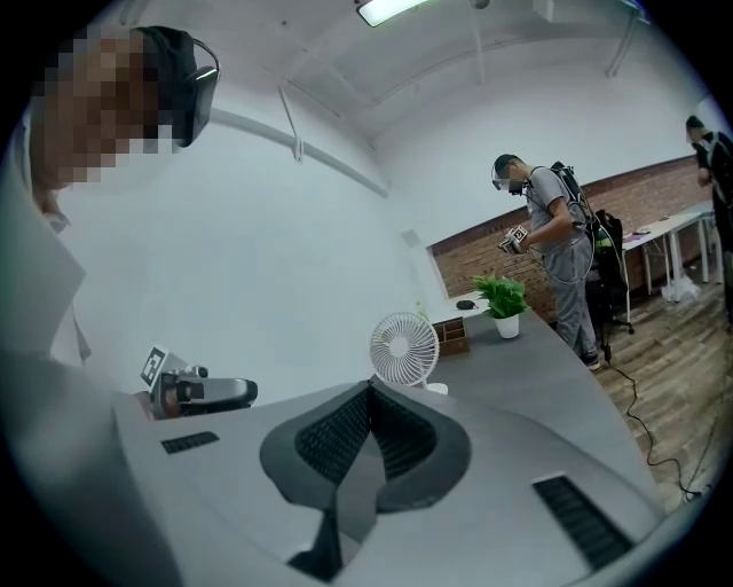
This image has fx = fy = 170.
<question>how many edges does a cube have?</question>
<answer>12 edges</answer>
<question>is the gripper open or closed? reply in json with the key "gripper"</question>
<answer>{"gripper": "closed"}</answer>
<question>Figure out the depth difference between point 297,209 and the closer green plant at pixel 502,298</question>
<answer>111 mm</answer>
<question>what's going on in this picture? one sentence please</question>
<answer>a fisheye view past a dark gripper shows a grey table with a small white fan and a potted plant, with a person in a headset up close and other people standing further back in the room.</answer>
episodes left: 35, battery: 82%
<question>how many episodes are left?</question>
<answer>there are 35 episodes left.</answer>
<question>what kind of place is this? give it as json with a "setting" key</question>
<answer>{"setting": "indoor room with white walls, a brick section and a wood-look floor"}</answer>
